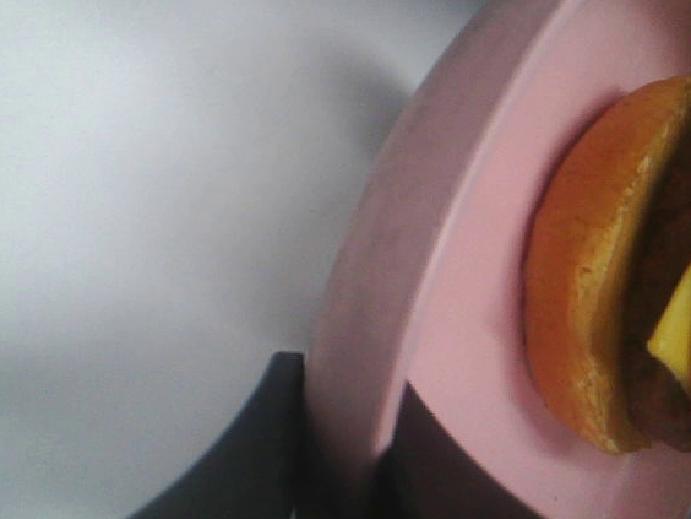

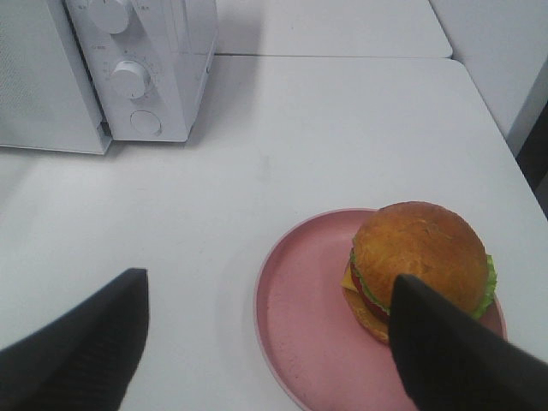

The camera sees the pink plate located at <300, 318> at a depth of 378 mm.
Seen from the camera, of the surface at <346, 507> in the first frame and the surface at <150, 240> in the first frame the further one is the surface at <150, 240> in the first frame.
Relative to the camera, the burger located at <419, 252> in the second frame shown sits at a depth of 311 mm.
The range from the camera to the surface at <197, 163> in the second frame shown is 527 mm.
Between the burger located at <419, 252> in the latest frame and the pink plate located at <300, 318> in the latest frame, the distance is 126 mm.
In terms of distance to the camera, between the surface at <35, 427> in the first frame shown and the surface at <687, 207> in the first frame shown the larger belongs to the surface at <35, 427> in the first frame shown.
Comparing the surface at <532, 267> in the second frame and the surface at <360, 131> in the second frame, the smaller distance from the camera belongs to the surface at <532, 267> in the second frame.
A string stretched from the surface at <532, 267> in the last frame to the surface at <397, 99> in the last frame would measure 295 mm.
